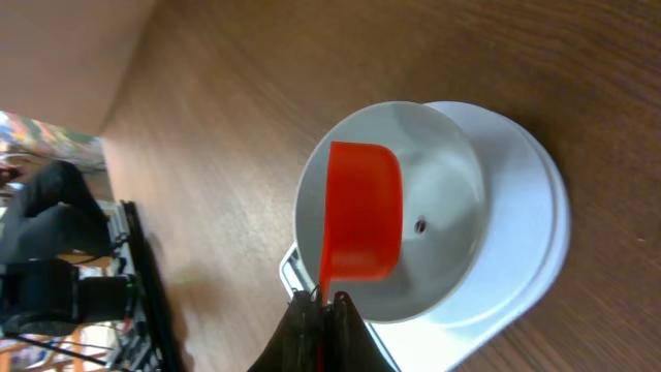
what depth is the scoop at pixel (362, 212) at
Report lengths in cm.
Depth: 9.9 cm.
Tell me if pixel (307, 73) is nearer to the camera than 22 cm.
no
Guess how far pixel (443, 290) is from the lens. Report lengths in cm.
Its depth is about 17.7 cm.
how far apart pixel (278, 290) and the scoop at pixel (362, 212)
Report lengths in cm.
roughly 26.7 cm
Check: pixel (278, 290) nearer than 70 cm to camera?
yes
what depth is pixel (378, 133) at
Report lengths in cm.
About 21.2 cm from the camera.
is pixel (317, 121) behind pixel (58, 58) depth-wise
no
